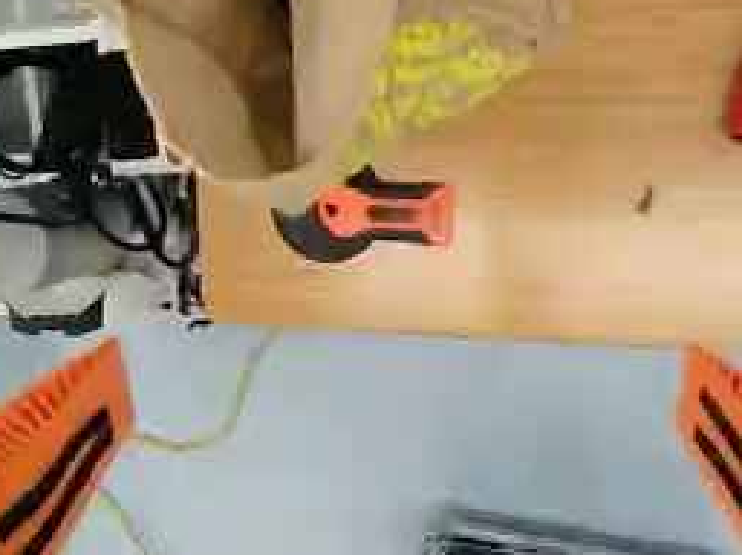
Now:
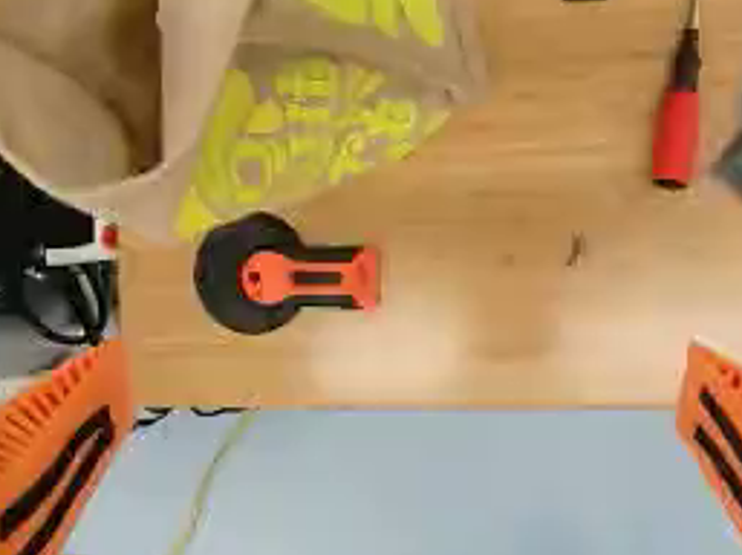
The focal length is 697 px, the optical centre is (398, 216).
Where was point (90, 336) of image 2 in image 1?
[152, 245]
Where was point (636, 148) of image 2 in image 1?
[715, 101]
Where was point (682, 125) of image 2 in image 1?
out of view
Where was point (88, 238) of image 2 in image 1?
[152, 151]
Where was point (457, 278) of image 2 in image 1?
[526, 220]
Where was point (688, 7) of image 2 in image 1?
out of view
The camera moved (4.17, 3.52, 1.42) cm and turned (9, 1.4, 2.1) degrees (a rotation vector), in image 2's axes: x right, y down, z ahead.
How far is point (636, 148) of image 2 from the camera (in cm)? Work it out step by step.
In image 1: (715, 101)
Lens distortion: small
With the camera's turn undone = (715, 101) rotated by (-9, -1.4, -2.1) degrees = (688, 201)
Parallax in y = 201 - 148 = 53 px
Pixels from centre = 201 - 216 = -15 px
Depth = (focal length * move down - pixels from centre * move ahead) / parallax = (697 * 3.52 - (-15) * 1.42) / 53 = (2453.44 - (-21.3)) / 53 = 2474.74 / 53 = 46.7 cm
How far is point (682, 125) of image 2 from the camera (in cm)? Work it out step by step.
In image 1: out of view, so can't triangulate
Depth ≈ 44.7 cm
